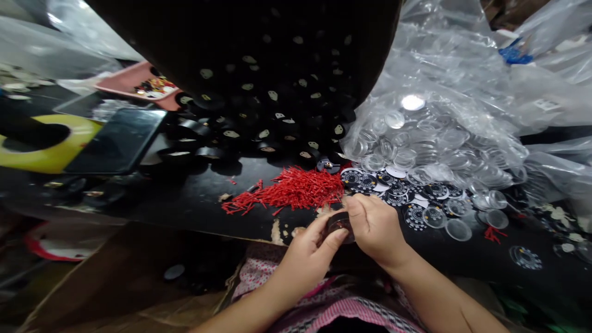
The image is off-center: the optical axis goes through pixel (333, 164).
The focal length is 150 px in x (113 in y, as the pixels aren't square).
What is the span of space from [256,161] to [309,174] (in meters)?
0.120

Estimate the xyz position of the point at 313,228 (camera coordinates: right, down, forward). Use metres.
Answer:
(-0.026, 0.109, 0.192)

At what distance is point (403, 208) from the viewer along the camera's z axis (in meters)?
0.288

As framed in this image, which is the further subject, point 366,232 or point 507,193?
point 507,193

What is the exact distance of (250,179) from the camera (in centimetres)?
29.1

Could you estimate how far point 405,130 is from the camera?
31.9 centimetres

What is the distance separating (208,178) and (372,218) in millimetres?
310

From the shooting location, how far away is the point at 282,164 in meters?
0.310

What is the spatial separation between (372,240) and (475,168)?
331 mm

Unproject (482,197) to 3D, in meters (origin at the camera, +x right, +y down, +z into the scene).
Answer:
(0.326, 0.093, 0.326)

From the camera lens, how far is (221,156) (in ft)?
0.957

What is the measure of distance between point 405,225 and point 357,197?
0.160m

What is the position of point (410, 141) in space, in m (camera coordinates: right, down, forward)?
(0.170, -0.072, 0.331)

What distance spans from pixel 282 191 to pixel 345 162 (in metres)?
0.147

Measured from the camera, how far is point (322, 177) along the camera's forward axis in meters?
0.278

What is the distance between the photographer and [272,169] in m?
0.307

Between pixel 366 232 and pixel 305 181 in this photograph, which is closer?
pixel 366 232

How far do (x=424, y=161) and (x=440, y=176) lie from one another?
0.175 ft

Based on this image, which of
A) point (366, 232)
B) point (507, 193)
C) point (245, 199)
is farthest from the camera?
point (507, 193)

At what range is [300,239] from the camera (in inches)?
7.26

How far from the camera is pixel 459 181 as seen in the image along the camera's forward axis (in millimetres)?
312

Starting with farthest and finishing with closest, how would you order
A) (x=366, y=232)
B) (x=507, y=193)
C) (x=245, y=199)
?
1. (x=507, y=193)
2. (x=245, y=199)
3. (x=366, y=232)
